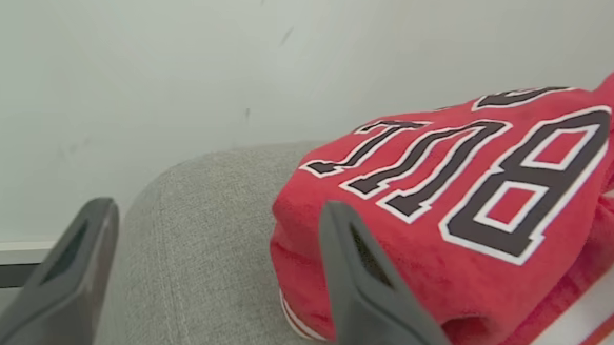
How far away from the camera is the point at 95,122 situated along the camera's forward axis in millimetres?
526

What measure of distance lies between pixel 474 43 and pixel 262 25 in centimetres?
25.2

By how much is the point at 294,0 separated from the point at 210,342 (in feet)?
1.327

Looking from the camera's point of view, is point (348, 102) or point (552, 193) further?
point (348, 102)

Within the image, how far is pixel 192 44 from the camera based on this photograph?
20.42 inches

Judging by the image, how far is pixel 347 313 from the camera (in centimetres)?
8.8

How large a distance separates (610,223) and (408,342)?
0.351 ft

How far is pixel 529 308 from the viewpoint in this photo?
159 mm

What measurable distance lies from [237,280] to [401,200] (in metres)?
0.101

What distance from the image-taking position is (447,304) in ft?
0.523

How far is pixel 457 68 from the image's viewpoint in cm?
64.0

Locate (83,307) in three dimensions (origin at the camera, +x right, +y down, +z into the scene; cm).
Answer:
(-3.7, 2.3, 8.1)

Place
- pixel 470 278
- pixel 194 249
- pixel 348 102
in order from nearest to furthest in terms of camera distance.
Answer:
pixel 470 278 < pixel 194 249 < pixel 348 102

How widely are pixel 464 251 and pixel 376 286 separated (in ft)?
0.252

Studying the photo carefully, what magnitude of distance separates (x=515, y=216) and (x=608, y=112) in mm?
47

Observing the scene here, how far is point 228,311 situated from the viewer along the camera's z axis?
22.4 centimetres

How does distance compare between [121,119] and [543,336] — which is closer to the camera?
[543,336]

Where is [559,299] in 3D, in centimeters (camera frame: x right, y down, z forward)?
(7.9, 4.0, 17.4)

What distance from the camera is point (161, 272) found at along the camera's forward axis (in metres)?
0.256

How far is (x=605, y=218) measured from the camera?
0.521 feet

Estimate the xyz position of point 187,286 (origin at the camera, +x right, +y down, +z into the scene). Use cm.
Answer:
(-5.7, 5.5, 24.0)

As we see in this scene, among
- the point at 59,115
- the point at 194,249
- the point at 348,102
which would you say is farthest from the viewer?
the point at 348,102

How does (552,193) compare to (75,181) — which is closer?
(552,193)
